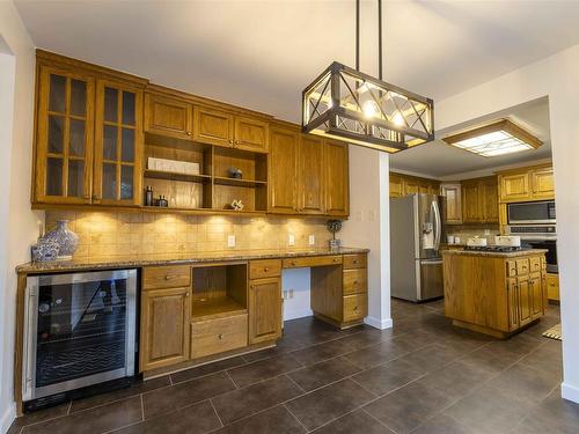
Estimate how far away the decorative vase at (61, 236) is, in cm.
221.7
